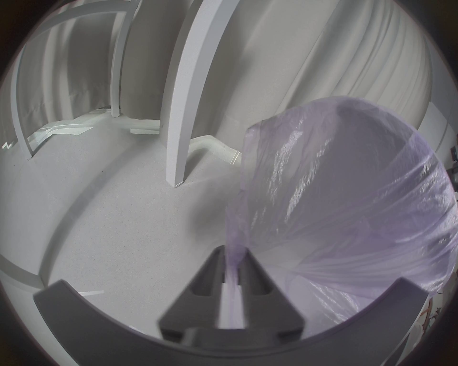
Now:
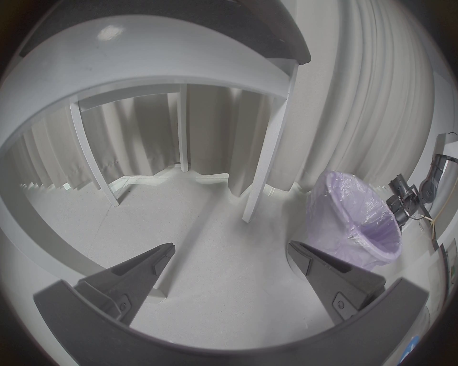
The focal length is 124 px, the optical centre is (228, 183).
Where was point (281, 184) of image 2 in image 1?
[239, 141]
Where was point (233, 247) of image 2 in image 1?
[137, 226]
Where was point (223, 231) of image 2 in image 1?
[130, 197]
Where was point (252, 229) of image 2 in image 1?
[179, 197]
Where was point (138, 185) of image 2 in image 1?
[59, 135]
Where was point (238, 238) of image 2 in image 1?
[151, 211]
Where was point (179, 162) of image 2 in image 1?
[110, 105]
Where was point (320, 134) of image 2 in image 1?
[301, 86]
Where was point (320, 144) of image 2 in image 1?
[300, 98]
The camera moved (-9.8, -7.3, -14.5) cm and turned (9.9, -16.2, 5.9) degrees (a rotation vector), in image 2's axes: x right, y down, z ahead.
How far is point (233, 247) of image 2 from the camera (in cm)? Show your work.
Match in image 1: (137, 226)
Lens distortion: too large to triangulate
Estimated depth ≈ 32.3 cm
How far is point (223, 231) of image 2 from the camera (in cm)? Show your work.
Match in image 1: (130, 197)
Lens distortion: too large to triangulate
Estimated depth ≈ 36.0 cm
